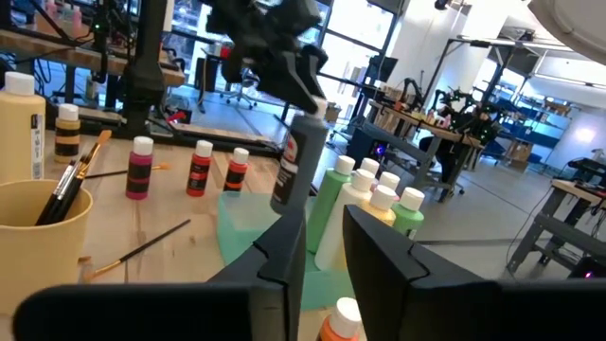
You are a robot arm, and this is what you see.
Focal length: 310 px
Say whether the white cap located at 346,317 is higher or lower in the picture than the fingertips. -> lower
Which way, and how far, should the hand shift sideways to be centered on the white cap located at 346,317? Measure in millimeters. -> right by 27
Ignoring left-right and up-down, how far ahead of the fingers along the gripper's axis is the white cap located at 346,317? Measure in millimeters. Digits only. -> 102
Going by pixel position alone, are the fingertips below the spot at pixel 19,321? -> no
